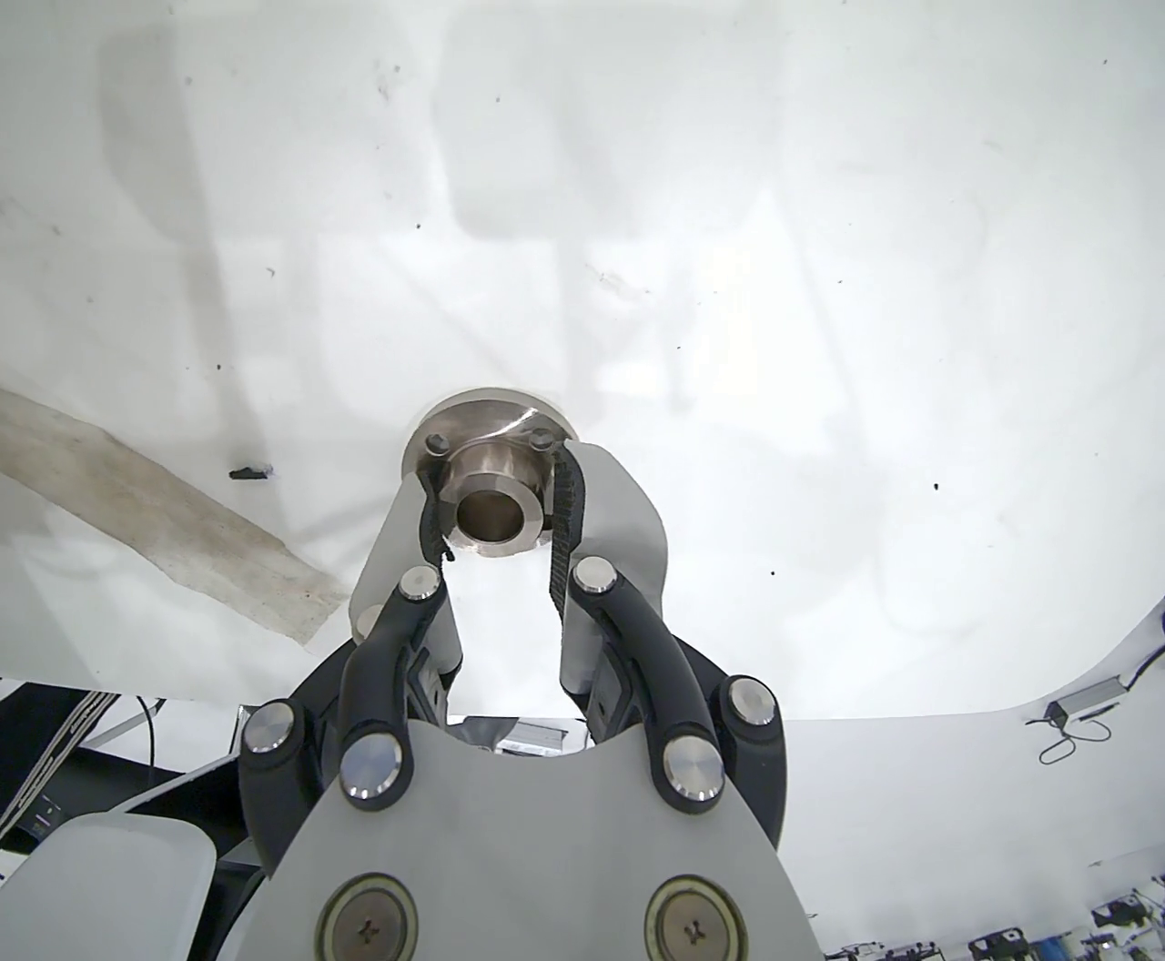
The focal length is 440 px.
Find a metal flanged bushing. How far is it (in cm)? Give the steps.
Location: (493, 511)
Opposite edges: (462, 547), (504, 390)
Span in the image = √((504 − 462)² + (547 − 390)²) = 163 px
Real span ≈ 4.3 cm
Depth = focal length × real span ÷ span in the image = 440 × 4.3 ÷ 163 = 11.6 cm
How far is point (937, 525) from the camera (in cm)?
14.9
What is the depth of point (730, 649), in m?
0.186
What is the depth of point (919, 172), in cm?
9.4
